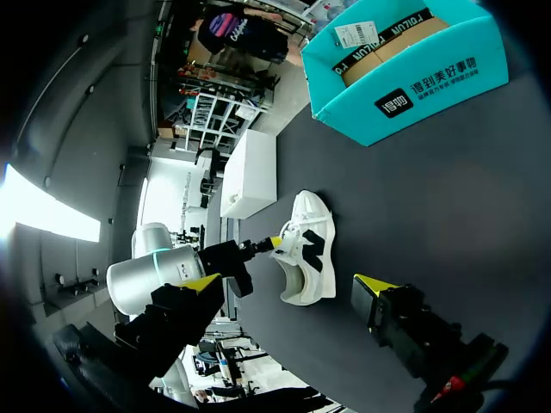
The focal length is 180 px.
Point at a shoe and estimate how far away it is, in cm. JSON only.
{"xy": [303, 253], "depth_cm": 38.9}
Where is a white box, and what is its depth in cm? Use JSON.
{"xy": [250, 185], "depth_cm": 63.6}
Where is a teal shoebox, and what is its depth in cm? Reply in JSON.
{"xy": [391, 86], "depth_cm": 18.7}
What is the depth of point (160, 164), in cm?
411.7
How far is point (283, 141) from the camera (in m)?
0.70
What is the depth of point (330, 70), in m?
0.39
